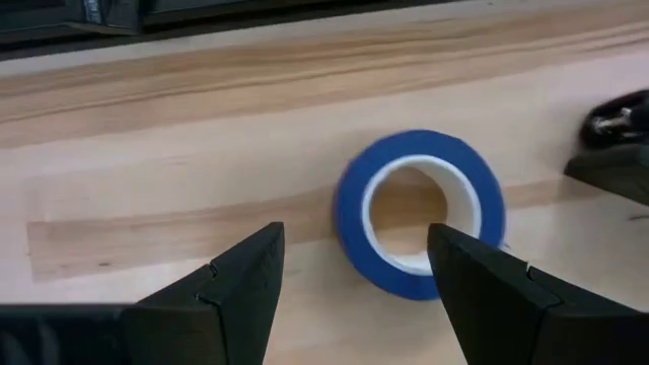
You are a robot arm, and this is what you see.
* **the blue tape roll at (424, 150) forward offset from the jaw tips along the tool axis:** 2 centimeters
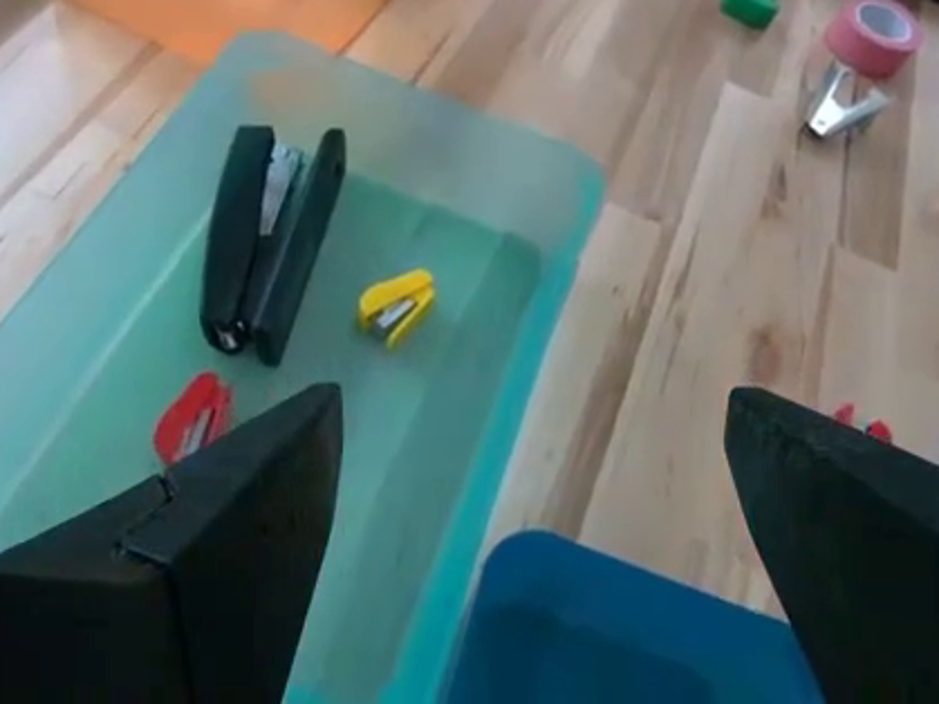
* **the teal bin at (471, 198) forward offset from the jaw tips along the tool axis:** 30 centimeters
